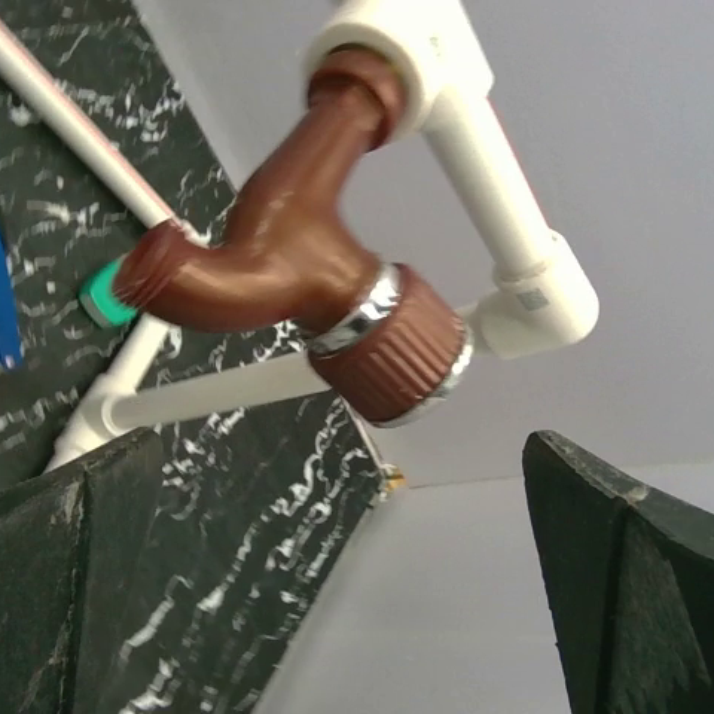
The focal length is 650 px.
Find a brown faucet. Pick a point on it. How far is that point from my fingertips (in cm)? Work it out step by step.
Where the fingertips would meet: pixel (340, 440), depth ≈ 14.9 cm
Brown faucet: pixel (286, 253), depth ≈ 14.1 cm
Forward = object depth − fingertip depth = 14.1 − 14.9 = -0.8 cm
Right of the fingertips ≈ -1.1 cm
Down from the fingertips ≈ -4.2 cm
Distance = √(forward² + right² + down²) = √((-0.8)² + (-1.1)² + (-4.2)²) = 4.4 cm
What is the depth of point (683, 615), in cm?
7.4
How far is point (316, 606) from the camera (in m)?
0.686
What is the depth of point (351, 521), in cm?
76.7
